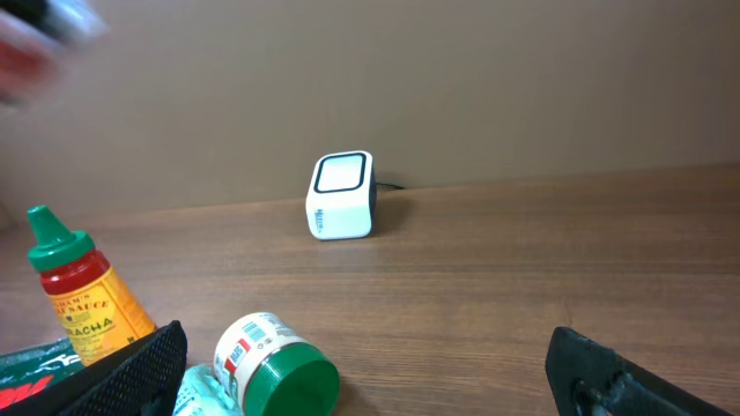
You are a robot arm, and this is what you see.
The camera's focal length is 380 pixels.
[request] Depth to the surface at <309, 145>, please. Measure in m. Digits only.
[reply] 0.637
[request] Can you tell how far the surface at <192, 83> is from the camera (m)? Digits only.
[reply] 0.626
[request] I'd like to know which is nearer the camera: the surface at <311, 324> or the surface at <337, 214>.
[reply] surface at <311, 324>
